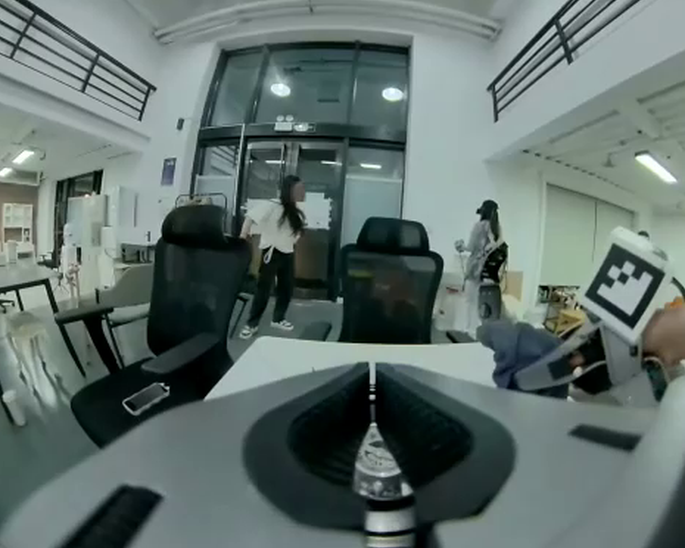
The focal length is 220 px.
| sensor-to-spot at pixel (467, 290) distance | 231 cm. |
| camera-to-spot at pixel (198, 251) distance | 85 cm. |
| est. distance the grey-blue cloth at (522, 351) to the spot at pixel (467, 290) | 244 cm. |
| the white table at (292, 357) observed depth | 51 cm. |
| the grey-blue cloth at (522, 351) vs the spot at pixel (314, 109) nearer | The grey-blue cloth at (522, 351). |
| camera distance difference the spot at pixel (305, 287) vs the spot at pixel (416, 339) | 243 cm. |
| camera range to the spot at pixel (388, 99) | 291 cm. |
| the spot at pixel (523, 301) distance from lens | 288 cm. |
